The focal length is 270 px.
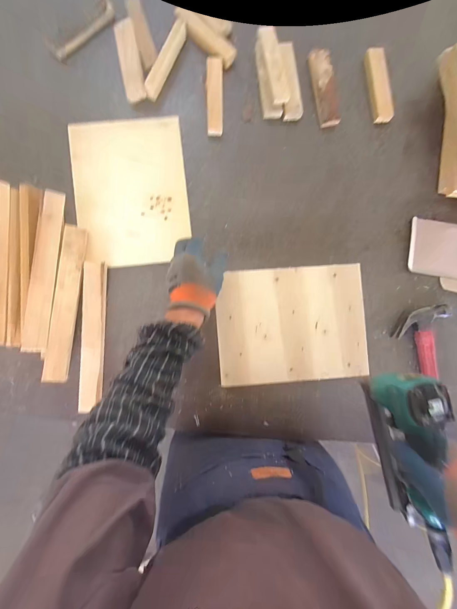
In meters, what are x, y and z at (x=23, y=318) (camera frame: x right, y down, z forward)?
(-0.388, 0.027, 0.512)

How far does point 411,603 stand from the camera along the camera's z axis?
245mm

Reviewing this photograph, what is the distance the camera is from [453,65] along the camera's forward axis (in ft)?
1.733

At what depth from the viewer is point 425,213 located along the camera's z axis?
1.949 feet

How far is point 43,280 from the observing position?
0.508 meters

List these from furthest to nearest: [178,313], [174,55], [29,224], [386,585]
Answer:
[174,55] → [29,224] → [178,313] → [386,585]

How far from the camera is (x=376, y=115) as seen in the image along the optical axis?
0.594m

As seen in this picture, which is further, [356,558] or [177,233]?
[177,233]

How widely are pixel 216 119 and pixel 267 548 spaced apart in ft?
2.330

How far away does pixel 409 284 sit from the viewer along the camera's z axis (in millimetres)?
588

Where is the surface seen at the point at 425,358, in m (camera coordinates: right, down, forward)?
(0.413, 0.114, 0.567)

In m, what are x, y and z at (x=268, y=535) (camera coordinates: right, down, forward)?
(0.042, 0.241, 0.283)

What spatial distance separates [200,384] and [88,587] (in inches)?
14.51

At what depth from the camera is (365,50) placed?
611 millimetres

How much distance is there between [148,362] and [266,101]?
58.6 cm

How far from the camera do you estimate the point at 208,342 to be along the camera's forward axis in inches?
22.32

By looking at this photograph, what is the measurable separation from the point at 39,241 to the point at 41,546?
47.2 cm

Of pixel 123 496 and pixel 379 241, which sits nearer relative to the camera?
pixel 123 496

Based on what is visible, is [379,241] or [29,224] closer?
[29,224]

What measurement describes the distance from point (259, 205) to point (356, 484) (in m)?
1.303

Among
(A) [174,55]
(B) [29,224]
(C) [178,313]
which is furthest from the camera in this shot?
(A) [174,55]

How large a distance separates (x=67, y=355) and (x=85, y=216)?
0.924 ft

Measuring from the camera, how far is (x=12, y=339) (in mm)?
513
